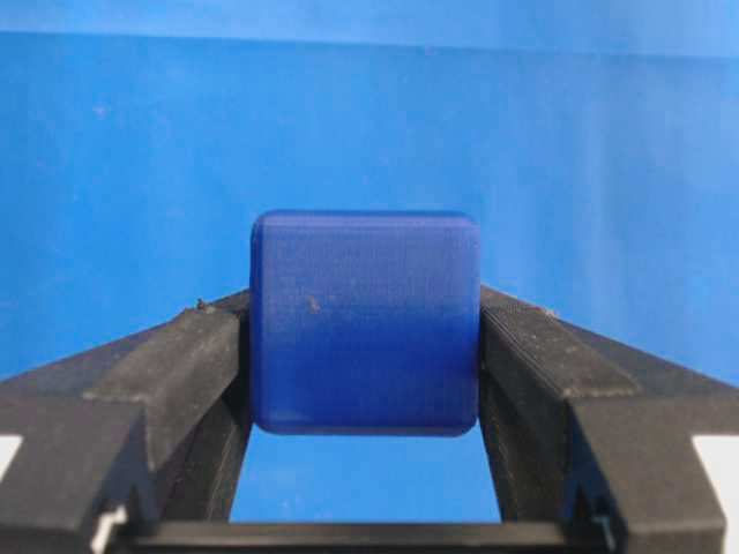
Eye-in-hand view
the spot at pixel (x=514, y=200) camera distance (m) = 0.367
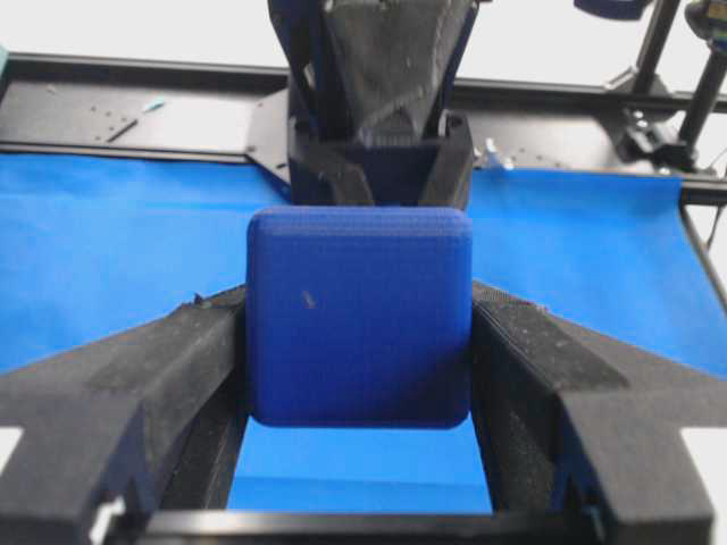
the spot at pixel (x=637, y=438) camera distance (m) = 0.087
